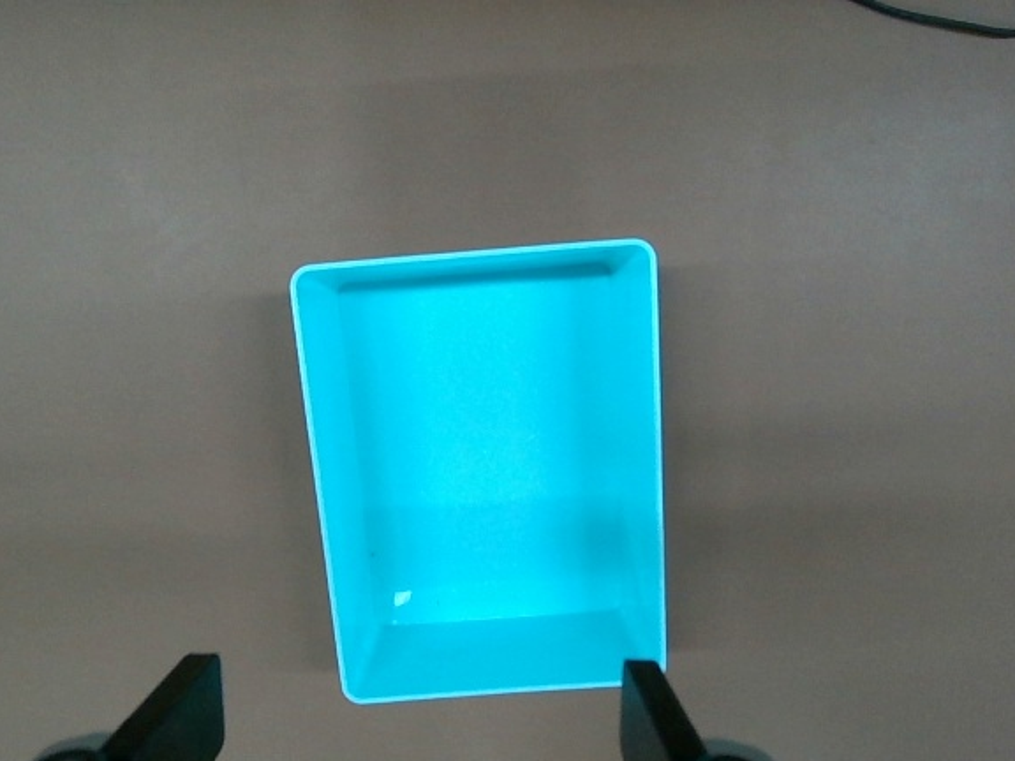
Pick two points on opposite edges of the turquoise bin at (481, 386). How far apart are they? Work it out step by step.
True size ~ 23.9 cm
Edges: (315, 486), (659, 459)
Apparent size = sqrt((659 - 315)**2 + (486 - 459)**2) = 345 px
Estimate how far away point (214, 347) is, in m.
0.555
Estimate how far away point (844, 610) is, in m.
0.588
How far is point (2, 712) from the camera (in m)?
0.621
